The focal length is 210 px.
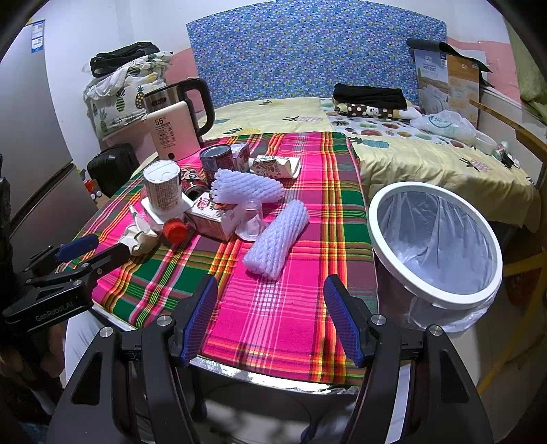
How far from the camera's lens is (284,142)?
49.2 centimetres

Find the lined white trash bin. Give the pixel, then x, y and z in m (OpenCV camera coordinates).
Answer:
(434,239), at (0.331, 0.025, 0.321)

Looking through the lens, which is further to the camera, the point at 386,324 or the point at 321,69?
the point at 321,69

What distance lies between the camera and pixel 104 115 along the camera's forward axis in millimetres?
831

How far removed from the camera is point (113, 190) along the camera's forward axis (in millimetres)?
961

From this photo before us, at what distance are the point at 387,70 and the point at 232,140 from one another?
129.4 cm

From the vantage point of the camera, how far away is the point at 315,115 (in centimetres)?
99.4

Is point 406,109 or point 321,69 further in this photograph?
point 321,69

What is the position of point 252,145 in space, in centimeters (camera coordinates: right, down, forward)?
(-4.0, -21.1, 51.8)

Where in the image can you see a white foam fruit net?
(277,236)

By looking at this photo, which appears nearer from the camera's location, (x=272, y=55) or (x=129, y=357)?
(x=129, y=357)

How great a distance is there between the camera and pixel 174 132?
0.482m

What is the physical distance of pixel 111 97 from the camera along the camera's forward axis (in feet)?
2.503

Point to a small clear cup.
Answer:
(251, 219)

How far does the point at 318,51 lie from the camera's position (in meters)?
1.016

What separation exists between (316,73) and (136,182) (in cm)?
132.4

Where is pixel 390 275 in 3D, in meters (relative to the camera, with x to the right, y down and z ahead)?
(0.141, 0.056, 0.208)

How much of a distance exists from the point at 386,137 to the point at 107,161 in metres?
1.332

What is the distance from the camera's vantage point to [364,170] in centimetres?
57.4

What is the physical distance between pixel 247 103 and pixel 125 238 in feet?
4.449
